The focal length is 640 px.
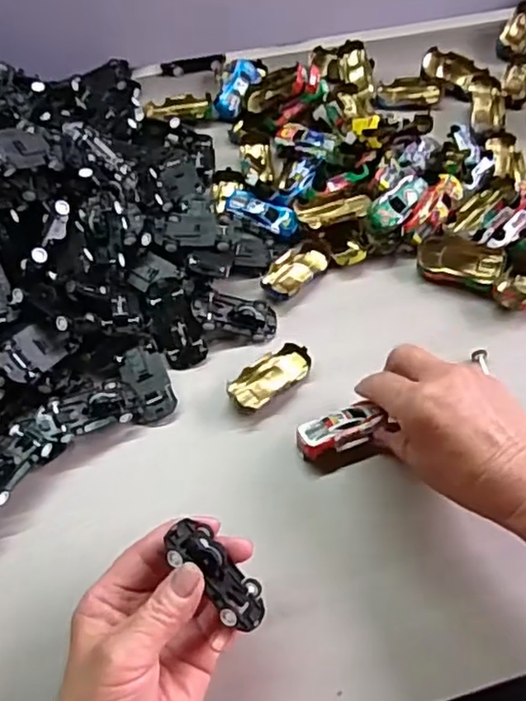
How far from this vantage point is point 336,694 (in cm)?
34.4

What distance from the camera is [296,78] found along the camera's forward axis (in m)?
0.565

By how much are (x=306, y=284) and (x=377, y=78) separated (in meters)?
0.257

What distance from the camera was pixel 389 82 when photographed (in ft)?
2.063

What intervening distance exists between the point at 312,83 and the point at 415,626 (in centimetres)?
44.2

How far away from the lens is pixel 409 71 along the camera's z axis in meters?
0.631

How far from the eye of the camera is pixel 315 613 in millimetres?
373

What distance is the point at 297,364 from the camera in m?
0.462

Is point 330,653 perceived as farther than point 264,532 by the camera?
No

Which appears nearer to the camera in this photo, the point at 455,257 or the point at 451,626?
the point at 451,626

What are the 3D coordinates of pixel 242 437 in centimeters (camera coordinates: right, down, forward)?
(-1.4, 5.9, 43.2)

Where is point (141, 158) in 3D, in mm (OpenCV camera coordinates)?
(-103, -163, 556)

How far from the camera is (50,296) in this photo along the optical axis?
431 millimetres

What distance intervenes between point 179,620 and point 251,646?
3.12 inches

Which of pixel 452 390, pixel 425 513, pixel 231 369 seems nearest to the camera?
pixel 452 390

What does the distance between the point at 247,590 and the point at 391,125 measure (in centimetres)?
41.0

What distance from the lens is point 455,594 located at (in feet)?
1.223

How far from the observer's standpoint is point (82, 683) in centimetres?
29.4

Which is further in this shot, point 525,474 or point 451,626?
point 451,626

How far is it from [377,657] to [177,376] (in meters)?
0.224

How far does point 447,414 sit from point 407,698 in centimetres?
16.0

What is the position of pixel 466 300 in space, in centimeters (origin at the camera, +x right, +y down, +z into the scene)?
(15.6, -3.8, 49.4)

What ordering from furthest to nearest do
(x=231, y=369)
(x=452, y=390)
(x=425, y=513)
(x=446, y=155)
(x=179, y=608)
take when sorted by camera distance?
(x=446, y=155)
(x=231, y=369)
(x=425, y=513)
(x=452, y=390)
(x=179, y=608)
